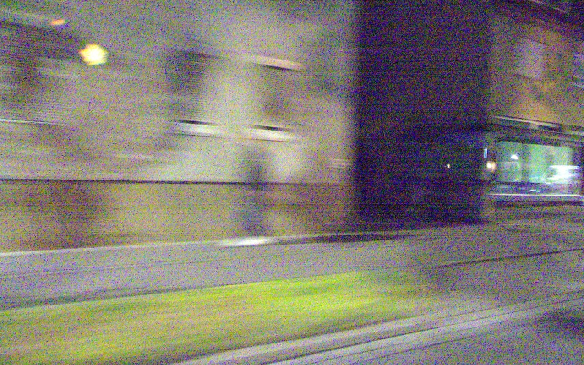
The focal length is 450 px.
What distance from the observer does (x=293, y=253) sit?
707 cm

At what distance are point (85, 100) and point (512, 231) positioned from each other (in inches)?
347

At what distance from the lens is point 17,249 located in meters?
7.07

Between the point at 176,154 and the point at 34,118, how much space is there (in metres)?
2.15

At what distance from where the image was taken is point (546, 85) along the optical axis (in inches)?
704

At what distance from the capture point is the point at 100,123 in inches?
299

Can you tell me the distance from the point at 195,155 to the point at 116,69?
184cm

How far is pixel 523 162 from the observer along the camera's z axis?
19.8m

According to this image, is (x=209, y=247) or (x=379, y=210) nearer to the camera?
(x=209, y=247)

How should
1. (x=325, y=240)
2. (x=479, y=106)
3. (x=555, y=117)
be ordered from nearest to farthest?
(x=325, y=240) < (x=479, y=106) < (x=555, y=117)

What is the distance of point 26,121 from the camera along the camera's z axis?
281 inches

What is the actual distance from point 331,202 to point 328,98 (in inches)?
83.0

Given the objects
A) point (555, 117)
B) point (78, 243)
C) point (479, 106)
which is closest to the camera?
point (78, 243)

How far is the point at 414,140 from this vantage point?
1979cm

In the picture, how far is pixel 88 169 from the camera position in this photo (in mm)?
7569

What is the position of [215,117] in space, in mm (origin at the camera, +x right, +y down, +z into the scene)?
(-1397, -1141, 8449)

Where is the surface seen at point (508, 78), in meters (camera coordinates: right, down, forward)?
(8.42, -3.88, 16.88)

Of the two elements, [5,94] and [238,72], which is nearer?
[5,94]

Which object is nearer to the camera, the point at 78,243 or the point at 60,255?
the point at 60,255

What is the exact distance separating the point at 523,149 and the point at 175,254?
18264 millimetres

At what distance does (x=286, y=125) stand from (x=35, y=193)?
441 cm

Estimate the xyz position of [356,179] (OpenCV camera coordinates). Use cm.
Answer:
(343, -15, 2355)

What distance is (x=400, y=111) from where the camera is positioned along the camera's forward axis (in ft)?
68.3
